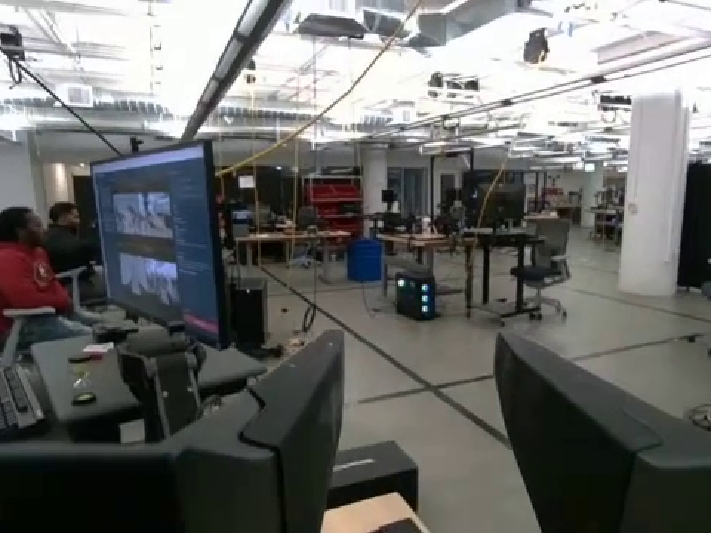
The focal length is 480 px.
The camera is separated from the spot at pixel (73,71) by 4.90 m.
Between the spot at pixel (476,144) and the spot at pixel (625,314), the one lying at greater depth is the spot at pixel (476,144).
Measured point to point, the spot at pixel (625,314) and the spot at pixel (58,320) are 5.26 m apart.
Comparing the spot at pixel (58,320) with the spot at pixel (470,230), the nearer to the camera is the spot at pixel (58,320).
